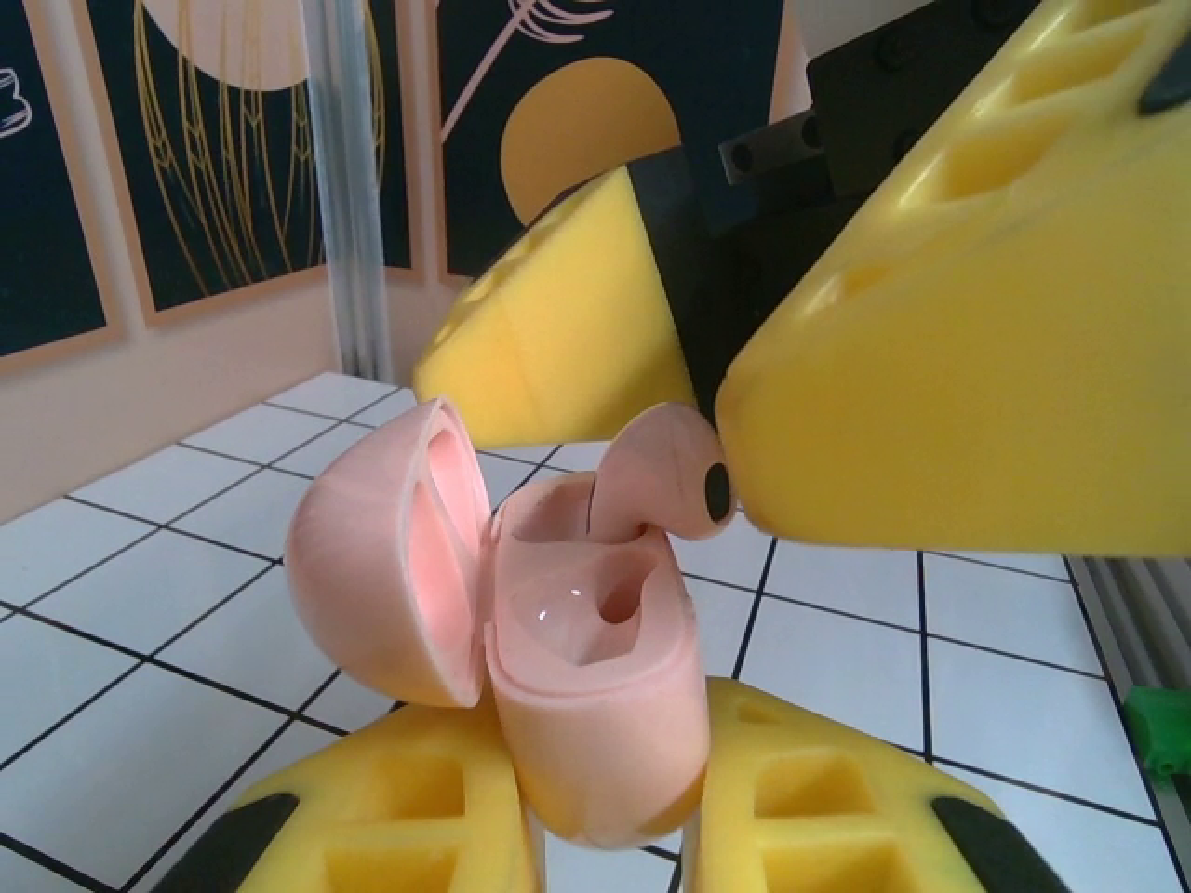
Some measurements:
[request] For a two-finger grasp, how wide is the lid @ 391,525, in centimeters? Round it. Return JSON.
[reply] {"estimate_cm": 2}
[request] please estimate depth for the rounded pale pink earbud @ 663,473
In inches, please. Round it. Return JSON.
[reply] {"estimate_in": 3}
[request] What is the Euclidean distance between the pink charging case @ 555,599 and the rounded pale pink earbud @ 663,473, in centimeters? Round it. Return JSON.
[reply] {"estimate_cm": 2}
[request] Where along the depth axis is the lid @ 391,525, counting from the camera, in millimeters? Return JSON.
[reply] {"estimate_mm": 67}
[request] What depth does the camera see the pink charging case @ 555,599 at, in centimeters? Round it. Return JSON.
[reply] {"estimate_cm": 8}
